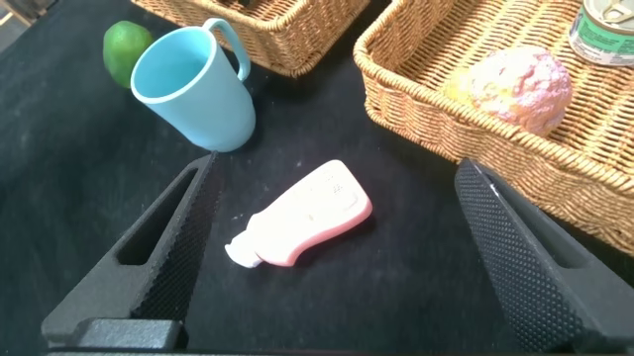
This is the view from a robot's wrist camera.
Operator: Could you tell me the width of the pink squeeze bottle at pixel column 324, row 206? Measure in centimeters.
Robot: 4.4 cm, roughly.
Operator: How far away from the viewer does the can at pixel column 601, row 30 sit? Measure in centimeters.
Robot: The camera is 22.9 cm from the can at pixel column 601, row 30.
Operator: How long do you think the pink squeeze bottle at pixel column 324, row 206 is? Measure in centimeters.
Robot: I make the pink squeeze bottle at pixel column 324, row 206 about 11.1 cm.
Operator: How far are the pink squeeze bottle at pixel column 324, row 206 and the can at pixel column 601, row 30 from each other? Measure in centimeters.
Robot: Looks like 23.6 cm.
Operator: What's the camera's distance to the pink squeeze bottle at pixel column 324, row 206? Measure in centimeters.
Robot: 24.1 cm, roughly.
